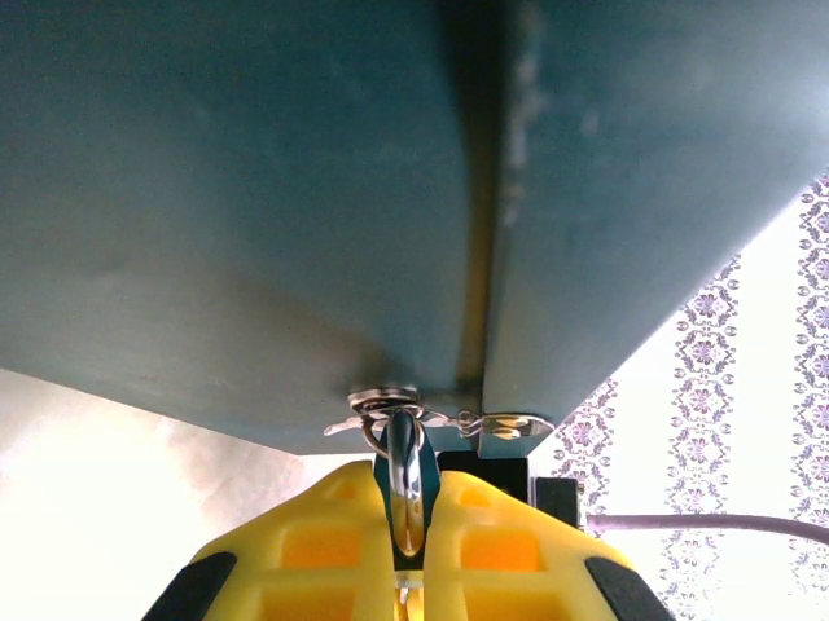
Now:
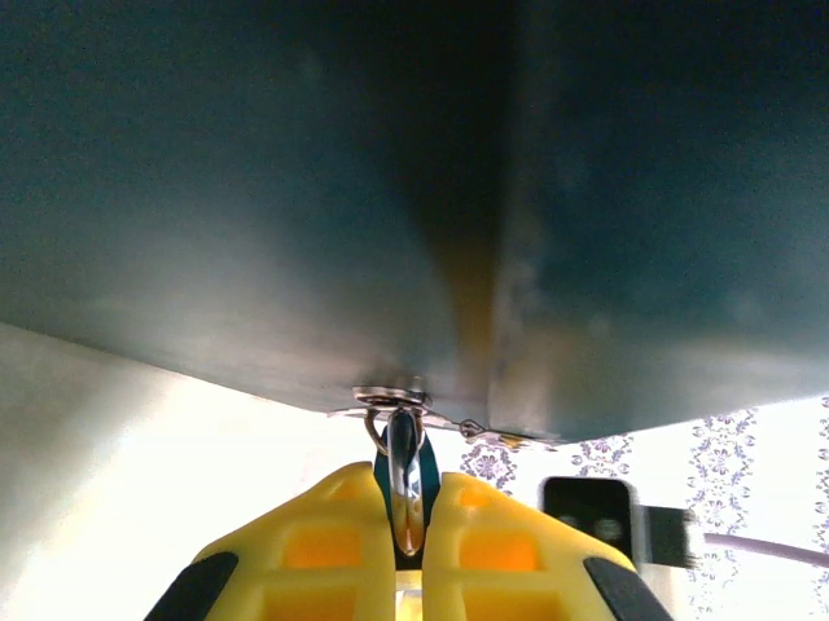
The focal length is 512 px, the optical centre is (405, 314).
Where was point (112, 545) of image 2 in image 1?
[50, 574]
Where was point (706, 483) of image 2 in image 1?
[685, 472]
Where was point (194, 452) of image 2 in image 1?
[139, 477]
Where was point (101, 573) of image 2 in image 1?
[39, 602]
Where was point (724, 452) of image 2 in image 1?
[702, 441]
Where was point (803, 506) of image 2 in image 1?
[779, 490]
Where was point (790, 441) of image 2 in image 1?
[765, 428]
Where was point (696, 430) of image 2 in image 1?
[674, 420]
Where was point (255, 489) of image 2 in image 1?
[210, 507]
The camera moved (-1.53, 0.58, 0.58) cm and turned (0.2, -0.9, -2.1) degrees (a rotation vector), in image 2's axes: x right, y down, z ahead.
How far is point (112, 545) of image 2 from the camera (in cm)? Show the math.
Match in image 1: (50, 574)
Lens distortion: small
Without the rotation = (50, 574) rotated by (-0.2, 0.9, 2.1) degrees = (52, 560)
Disparity in x = 52 − 112 = -60 px
Pixels from centre = 52 − 405 = -353 px
Depth = (focal length × move right − pixels from centre × move ahead) / disparity = (512 × (-1.53) − (-353) × 0.58) / (-60) = (-783.36 − (-204.74)) / (-60) = -578.62 / (-60) = 9.6 cm
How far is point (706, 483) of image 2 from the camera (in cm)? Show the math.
Match in image 1: (685, 472)
Lens distortion: small
Without the rotation = (685, 472) rotated by (-0.2, 0.9, 2.1) degrees = (690, 486)
Disparity in x = 690 − 706 = -16 px
Pixels from centre = 690 − 405 = 285 px
Depth = (focal length × move right − pixels from centre × move ahead) / disparity = (512 × (-1.53) − 285 × 0.58) / (-16) = (-783.36 − 165.3) / (-16) = -948.66 / (-16) = 59.3 cm
